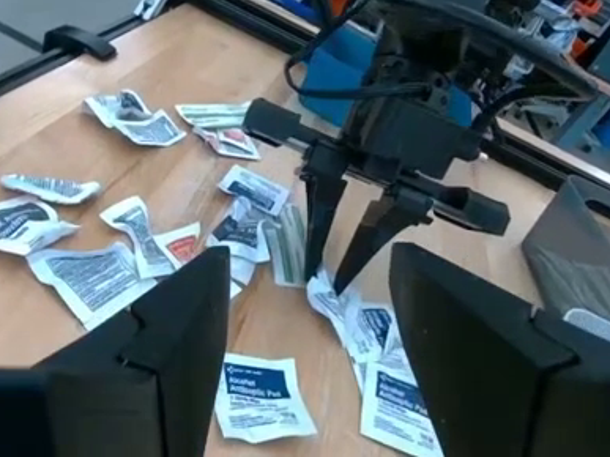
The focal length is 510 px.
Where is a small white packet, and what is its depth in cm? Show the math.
Position in the image: (62, 191)
Endpoints: (1, 185), (95, 195)
Apparent size = sqrt((95 - 1)**2 + (195 - 185)**2) = 95 px
Physical size ~ 5.5 cm
Depth = focal length * physical size / apparent size = 510 * 5.5 / 95 = 29.5 cm
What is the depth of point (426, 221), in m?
0.317
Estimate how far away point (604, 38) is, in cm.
192.6
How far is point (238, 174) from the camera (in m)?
0.414
